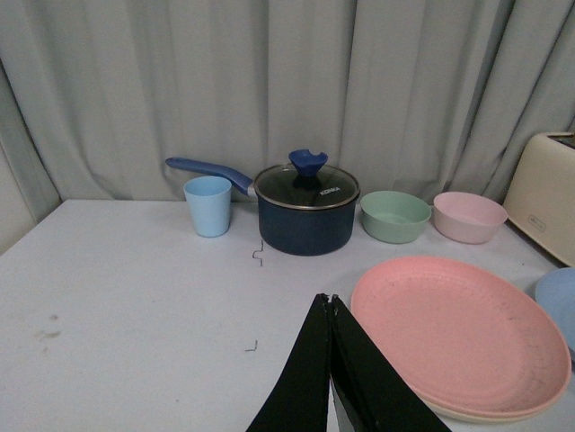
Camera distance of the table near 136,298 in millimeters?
477
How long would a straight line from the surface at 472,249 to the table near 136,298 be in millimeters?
524
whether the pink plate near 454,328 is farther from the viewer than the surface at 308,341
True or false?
true
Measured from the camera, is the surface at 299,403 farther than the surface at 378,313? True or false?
false
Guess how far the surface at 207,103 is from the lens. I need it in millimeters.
575
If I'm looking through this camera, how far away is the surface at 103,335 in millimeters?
422
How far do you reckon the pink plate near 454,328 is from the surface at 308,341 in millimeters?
413
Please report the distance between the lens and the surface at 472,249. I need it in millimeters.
591
